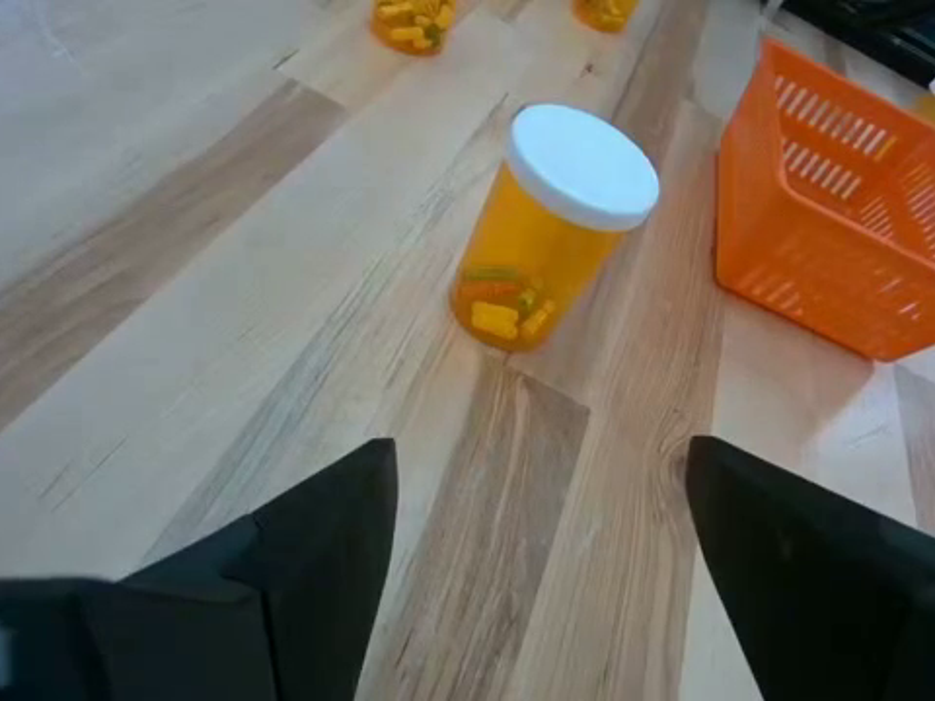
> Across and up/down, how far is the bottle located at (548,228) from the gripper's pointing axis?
0.005 m right, 0.030 m up
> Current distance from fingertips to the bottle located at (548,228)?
0.081 m
